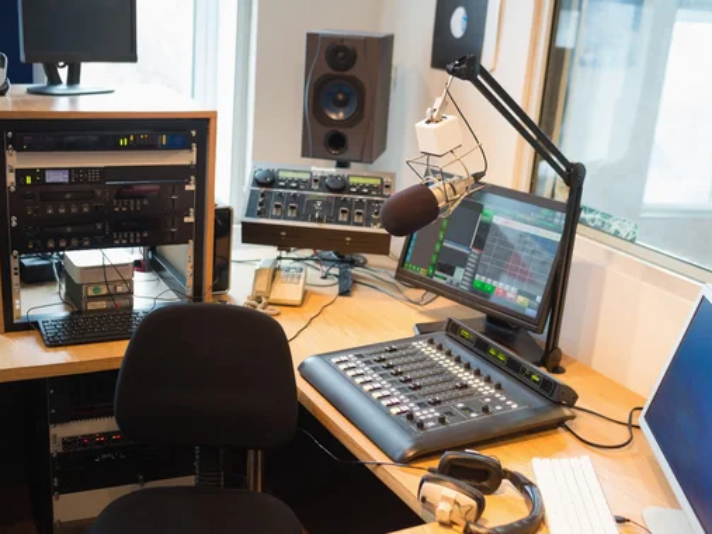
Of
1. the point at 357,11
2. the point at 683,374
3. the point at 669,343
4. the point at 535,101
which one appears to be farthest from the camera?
the point at 357,11

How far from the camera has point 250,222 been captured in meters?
2.45

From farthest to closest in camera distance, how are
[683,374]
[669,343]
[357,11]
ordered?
[357,11] → [669,343] → [683,374]

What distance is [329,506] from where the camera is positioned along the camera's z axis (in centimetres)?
276

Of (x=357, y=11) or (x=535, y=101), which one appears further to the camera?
(x=357, y=11)

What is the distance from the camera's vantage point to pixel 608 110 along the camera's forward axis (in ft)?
7.22

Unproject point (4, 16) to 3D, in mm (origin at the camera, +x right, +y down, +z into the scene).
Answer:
(-1007, -719, 2577)

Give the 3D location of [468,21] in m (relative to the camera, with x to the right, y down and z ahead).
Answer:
(0.32, -0.70, 2.55)

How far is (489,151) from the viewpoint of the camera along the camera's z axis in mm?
2519

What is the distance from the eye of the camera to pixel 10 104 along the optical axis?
2.08 meters

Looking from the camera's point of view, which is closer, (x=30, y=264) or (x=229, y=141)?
(x=30, y=264)

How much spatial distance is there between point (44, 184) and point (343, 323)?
0.81m

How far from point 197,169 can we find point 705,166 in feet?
3.97

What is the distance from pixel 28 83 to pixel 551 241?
5.17 feet

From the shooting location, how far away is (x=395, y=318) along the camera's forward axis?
2380 mm

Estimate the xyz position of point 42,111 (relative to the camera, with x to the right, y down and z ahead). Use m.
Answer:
(-0.71, -0.35, 2.05)

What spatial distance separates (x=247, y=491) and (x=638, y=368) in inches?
37.0

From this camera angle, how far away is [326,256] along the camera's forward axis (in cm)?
278

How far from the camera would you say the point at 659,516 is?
1.54 meters

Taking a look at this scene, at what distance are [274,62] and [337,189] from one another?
0.64 m

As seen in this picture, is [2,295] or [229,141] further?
[229,141]

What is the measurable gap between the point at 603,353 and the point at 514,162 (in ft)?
1.88

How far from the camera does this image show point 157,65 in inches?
122
